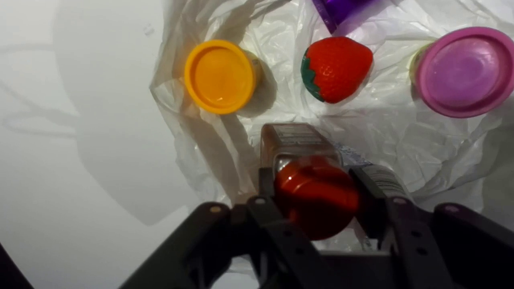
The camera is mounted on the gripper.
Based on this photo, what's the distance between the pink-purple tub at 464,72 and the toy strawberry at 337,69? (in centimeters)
It comes to 7 cm.
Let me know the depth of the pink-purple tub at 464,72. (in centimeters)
The depth is 17 cm.
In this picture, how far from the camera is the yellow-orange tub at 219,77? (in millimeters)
I'd say 207 mm.
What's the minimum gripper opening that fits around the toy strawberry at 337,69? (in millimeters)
I'd put it at 46 mm.
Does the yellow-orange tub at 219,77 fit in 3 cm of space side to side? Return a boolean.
false
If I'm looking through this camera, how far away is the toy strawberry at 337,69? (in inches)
That's 8 in.
